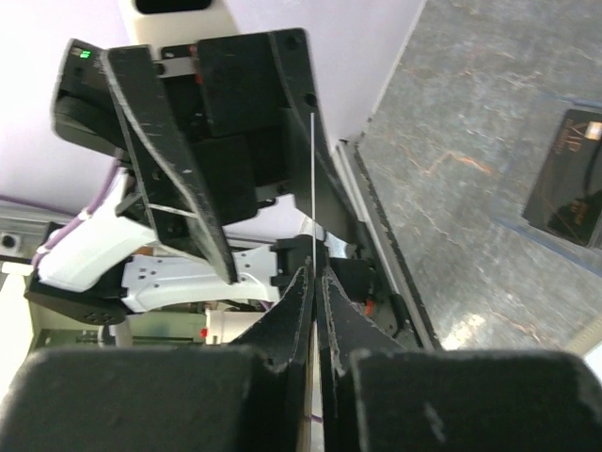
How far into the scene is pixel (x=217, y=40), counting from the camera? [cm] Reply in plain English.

In camera coordinates, pixel (x=217, y=40) has a depth of 21.5 cm.

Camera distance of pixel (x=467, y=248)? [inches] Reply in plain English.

In this image, the depth of pixel (x=467, y=248) is roughly 16.3 in.

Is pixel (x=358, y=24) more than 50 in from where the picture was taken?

No.

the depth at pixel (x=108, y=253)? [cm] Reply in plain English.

From where the picture was taken, pixel (x=108, y=253) is about 42.9 cm away.

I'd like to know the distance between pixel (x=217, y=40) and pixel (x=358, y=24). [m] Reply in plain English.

The Euclidean distance from pixel (x=217, y=40) to pixel (x=358, y=24) measures 0.509 m.

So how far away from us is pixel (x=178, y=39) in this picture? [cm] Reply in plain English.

Pixel (x=178, y=39) has a depth from the camera of 21.8 cm.

